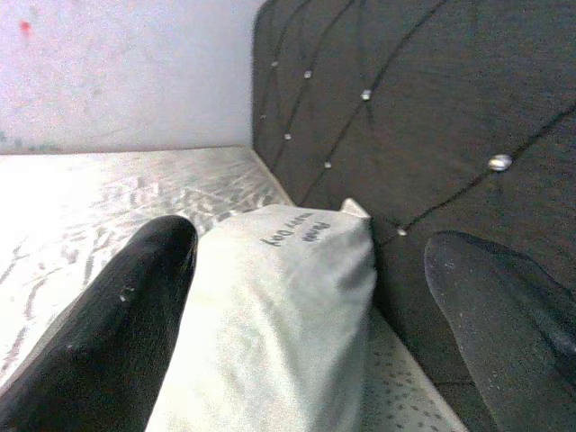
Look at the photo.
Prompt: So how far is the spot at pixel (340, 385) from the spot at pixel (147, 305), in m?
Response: ~0.344 metres

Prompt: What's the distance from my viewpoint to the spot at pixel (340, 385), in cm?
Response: ~36.6 centimetres

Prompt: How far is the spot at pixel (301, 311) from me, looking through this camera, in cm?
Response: ~41.9 centimetres

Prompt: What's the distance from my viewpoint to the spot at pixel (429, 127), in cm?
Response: ~49.4 centimetres

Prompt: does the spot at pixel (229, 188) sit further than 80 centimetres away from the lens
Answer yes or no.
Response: yes

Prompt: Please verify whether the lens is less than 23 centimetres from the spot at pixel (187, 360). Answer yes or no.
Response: no

